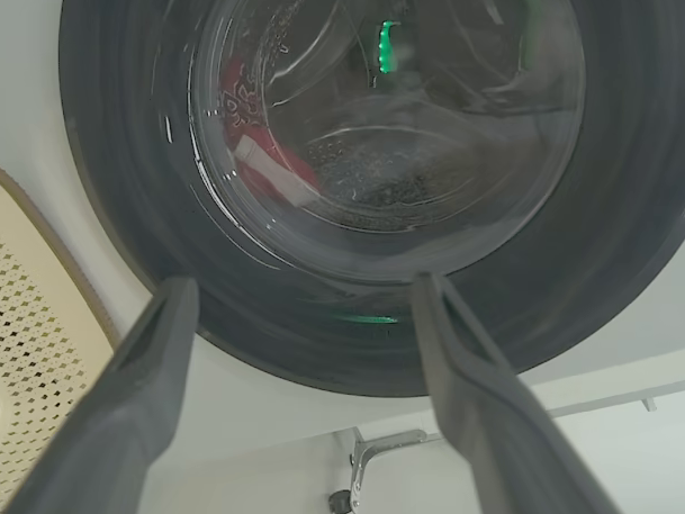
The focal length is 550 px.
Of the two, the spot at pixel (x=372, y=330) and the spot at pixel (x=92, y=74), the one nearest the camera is the spot at pixel (x=92, y=74).
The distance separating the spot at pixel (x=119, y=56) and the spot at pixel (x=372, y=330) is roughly 25.1 centimeters.
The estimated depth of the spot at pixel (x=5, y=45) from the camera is 32.9 centimeters.
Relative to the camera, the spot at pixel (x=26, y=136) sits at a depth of 36.3 centimeters.
